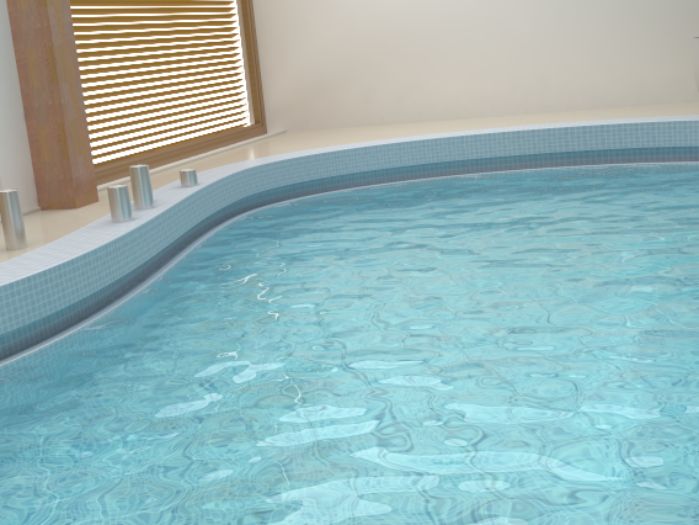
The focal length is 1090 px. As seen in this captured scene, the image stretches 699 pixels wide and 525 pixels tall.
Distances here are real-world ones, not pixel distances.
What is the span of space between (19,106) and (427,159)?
335 centimetres

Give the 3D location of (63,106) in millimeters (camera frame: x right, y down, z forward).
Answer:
(-1911, -1039, 7284)

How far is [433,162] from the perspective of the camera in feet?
29.7

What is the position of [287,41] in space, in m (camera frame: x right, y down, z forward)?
(-0.68, -2.40, 11.90)

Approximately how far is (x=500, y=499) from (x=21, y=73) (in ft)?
18.0

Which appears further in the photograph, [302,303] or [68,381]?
[302,303]

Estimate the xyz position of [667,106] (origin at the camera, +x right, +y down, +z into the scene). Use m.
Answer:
(3.08, -1.51, 10.65)

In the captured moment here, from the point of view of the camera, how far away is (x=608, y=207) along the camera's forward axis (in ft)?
22.8

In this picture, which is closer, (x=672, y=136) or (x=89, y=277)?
(x=89, y=277)

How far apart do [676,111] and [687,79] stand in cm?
91

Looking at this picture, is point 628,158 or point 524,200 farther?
point 628,158

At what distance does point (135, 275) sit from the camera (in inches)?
238

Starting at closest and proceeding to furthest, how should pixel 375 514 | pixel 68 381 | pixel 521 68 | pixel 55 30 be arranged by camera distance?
pixel 375 514
pixel 68 381
pixel 55 30
pixel 521 68

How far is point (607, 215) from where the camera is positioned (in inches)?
264

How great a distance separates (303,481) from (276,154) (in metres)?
6.88

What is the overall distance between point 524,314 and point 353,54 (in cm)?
755

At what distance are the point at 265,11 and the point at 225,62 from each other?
72cm

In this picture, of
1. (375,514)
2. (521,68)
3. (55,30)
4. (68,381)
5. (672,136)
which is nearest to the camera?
(375,514)

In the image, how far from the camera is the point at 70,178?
7366 millimetres

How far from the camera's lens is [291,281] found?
569 centimetres

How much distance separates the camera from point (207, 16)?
37.3ft

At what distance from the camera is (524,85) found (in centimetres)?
1127

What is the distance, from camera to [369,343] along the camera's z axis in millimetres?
4401
